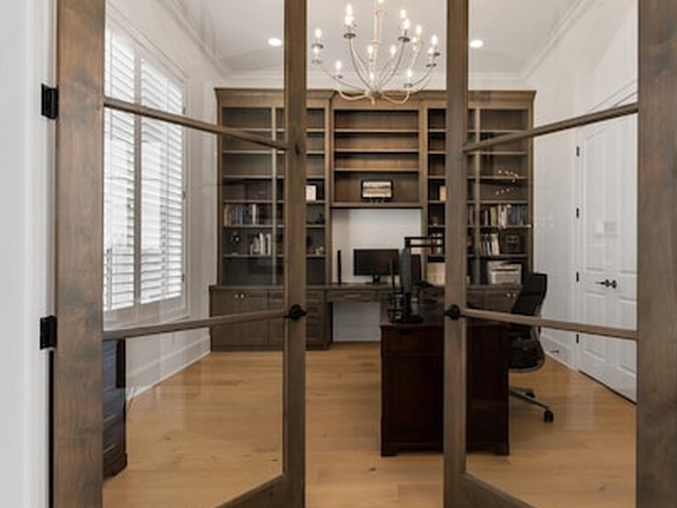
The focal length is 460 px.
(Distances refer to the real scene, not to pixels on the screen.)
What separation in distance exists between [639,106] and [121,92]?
5.00 feet

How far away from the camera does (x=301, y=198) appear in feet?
6.27

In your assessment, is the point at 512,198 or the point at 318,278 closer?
the point at 512,198

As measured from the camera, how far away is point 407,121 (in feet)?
17.8

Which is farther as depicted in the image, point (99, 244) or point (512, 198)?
point (512, 198)

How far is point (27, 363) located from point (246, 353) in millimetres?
732

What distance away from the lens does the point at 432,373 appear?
239 centimetres

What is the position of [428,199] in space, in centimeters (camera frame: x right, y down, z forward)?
(109, -64, 532)

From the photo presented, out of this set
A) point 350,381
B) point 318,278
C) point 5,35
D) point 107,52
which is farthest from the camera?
point 318,278

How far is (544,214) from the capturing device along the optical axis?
5.37 ft

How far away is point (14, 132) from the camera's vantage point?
118 centimetres

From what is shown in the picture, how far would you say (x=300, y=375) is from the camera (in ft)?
6.10

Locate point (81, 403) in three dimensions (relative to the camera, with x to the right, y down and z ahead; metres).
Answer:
(-0.68, 0.41, 1.31)

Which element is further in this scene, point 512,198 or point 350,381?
point 350,381

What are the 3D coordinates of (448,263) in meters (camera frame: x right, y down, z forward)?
(0.47, 0.04, 1.86)

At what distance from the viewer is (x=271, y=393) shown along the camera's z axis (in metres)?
1.84

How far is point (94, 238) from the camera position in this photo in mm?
1345

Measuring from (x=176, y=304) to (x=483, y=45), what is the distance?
5.02 feet

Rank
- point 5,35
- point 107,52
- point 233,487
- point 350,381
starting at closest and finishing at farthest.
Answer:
point 5,35, point 107,52, point 233,487, point 350,381

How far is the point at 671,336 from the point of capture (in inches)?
44.6

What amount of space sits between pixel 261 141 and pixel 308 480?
5.18ft

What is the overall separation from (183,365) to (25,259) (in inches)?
25.7

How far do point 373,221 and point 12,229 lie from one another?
458 centimetres
